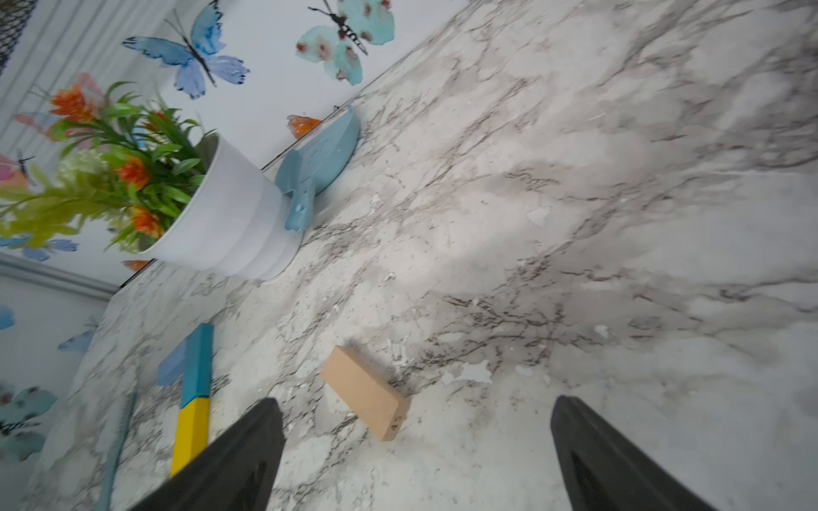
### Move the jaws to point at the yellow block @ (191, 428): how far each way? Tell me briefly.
The move is 22.0 centimetres left and 18.5 centimetres down.

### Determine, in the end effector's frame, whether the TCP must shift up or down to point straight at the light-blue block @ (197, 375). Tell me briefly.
It's down.

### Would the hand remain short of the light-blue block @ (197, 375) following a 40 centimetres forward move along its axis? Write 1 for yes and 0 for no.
0

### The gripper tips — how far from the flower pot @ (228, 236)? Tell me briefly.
Approximately 25.3 centimetres.

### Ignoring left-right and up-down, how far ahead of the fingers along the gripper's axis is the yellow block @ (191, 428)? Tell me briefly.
11.8 centimetres ahead.

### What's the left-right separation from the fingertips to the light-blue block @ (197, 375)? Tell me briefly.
Estimate: 24.0 centimetres left.

